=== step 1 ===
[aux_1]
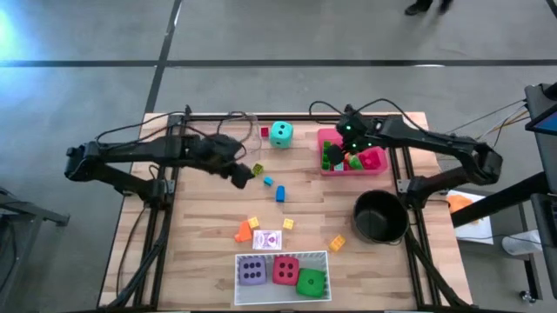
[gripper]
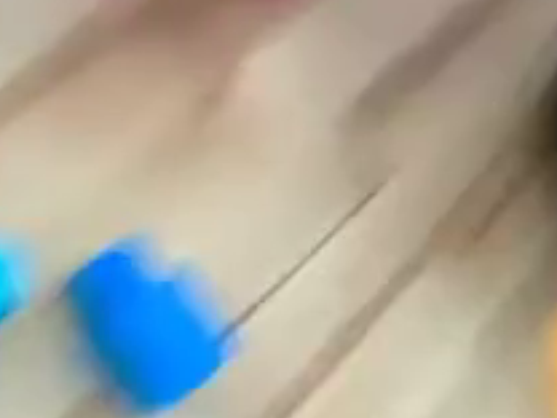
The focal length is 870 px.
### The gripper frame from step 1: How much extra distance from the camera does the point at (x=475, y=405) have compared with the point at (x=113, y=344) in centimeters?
11.1 centimeters

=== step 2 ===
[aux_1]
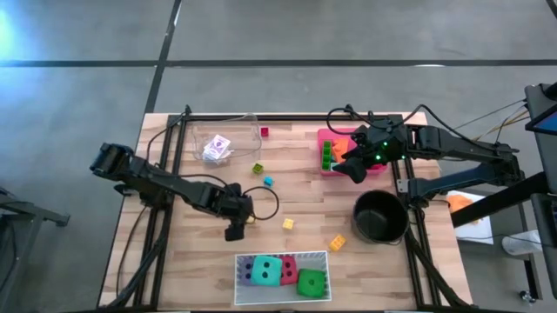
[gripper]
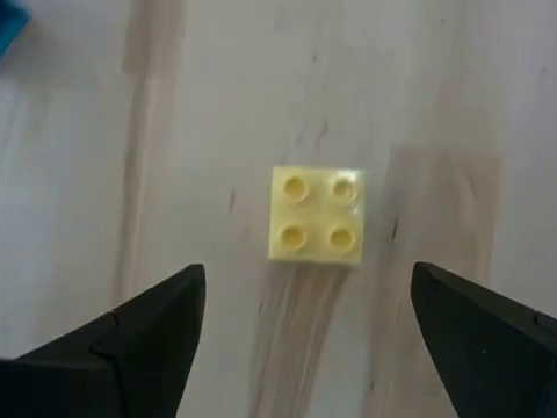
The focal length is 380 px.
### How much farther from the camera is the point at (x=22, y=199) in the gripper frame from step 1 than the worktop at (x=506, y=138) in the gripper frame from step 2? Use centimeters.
17.7 centimeters

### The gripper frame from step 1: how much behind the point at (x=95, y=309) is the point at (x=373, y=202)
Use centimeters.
11.1 centimeters

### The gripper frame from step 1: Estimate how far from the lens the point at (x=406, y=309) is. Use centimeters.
41.0 centimeters

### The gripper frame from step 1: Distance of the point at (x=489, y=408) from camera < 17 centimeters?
no

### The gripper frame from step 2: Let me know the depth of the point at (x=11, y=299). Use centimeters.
14.6 centimeters

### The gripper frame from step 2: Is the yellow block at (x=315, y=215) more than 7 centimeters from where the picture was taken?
yes

